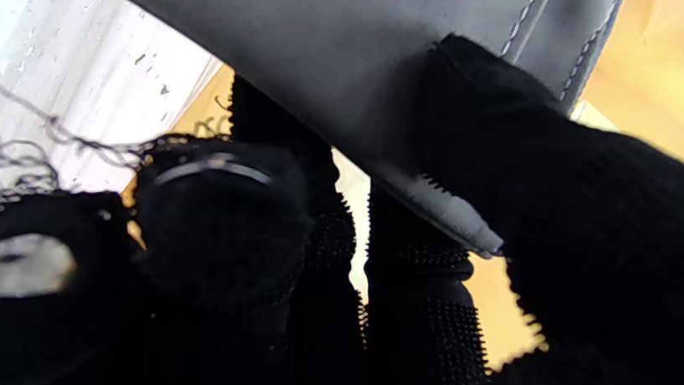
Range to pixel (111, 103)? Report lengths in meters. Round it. Somewhere near 0.32 m.
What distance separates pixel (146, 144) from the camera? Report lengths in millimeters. Roughly 464 mm.
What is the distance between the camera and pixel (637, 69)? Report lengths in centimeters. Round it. 63 cm or so.
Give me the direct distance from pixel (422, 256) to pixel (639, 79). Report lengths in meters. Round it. That's roughly 0.66 m.
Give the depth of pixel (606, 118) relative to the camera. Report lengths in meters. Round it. Pixel (606, 118) sits about 0.60 m away.
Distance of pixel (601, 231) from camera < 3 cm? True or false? false
